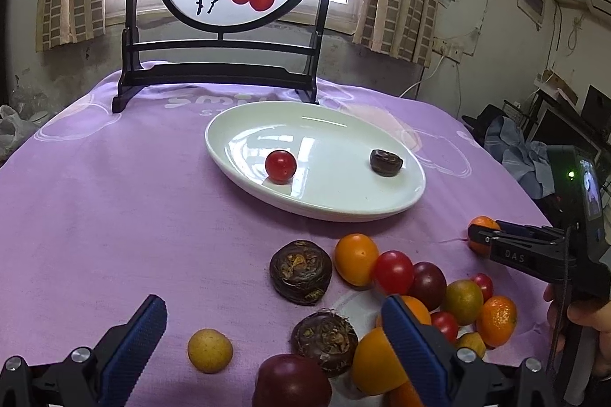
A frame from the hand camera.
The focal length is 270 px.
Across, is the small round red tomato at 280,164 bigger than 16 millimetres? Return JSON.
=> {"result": true}
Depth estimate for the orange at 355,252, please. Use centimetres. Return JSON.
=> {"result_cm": 19}
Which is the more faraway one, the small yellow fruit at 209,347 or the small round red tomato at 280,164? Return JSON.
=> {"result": "small round red tomato"}
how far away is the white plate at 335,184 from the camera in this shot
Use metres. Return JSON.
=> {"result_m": 0.28}
